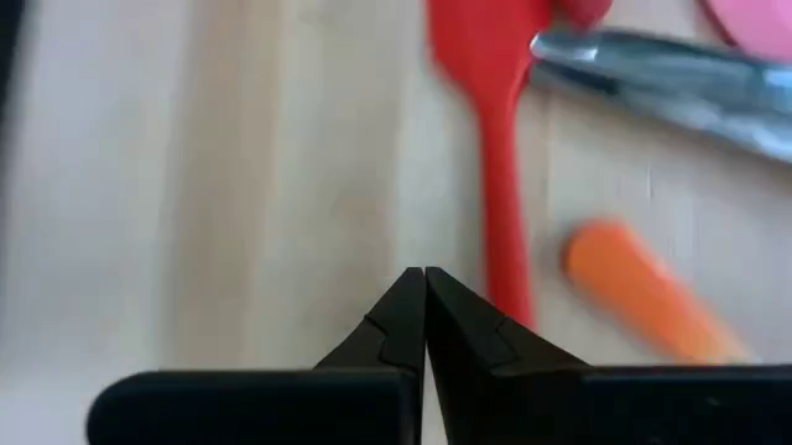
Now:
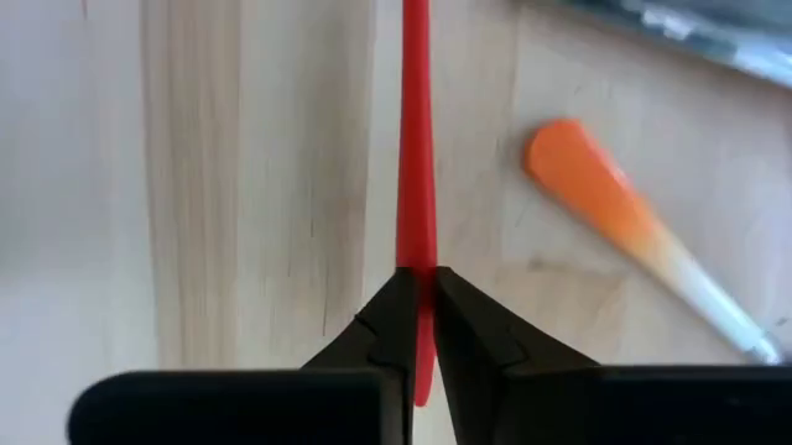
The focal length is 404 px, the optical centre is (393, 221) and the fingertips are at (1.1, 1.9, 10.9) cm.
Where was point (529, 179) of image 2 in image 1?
[570, 284]
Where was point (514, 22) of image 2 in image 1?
[544, 123]
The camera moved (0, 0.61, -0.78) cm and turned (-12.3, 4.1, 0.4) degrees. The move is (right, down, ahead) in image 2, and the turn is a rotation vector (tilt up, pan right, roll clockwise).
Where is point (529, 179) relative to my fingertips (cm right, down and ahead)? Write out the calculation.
In image 1: (570, 284)
Lens distortion: small
With the camera's turn undone = (570, 284) rotated by (12.3, -4.1, -0.4) degrees = (535, 195)
Shift in y = 195 - 179 = 16 px
Pixels from centre = 195 - 221 = -26 px
Depth = (focal length * move down - pixels from centre * move ahead) / shift = (404 * 0.61 - (-26) * (-0.78)) / 16 = (246.44 - 20.28) / 16 = 226.16 / 16 = 14.1 cm
Right of the camera = (x - centre x) * depth / focal length = (529 - 393) * 14.1 / 404 = 4.7 cm
Down from the camera = (y - centre y) * depth / focal length = (179 - 221) * 14.1 / 404 = -1.5 cm
Offset = (right, down, depth) - fingertips = (4.7, -1.5, 14.1) - (1.1, 1.9, 10.9) = (3.6, -3.4, 3.2) cm
If I closed now, would that point be between the fingertips? no
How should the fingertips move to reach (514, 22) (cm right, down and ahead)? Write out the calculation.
In image 1: (544, 123)
Lens distortion: small
With the camera's turn undone = (544, 123) rotated by (12.3, -4.1, -0.4) degrees = (521, 27)
Shift in x = 521 - 514 = 7 px, too small to triangulate
Depth ≈ 12.7 cm
Right of the camera = (x - centre x) * depth / focal length = (514 - 393) * 12.7 / 404 = 3.8 cm
Down from the camera = (y - centre y) * depth / focal length = (22 - 221) * 12.7 / 404 = -6.3 cm
Offset = (right, down, depth) - fingertips = (3.8, -6.3, 12.7) - (1.1, 1.9, 10.9) = (2.7, -8.2, 1.8) cm
If I closed now, would that point be between the fingertips? no
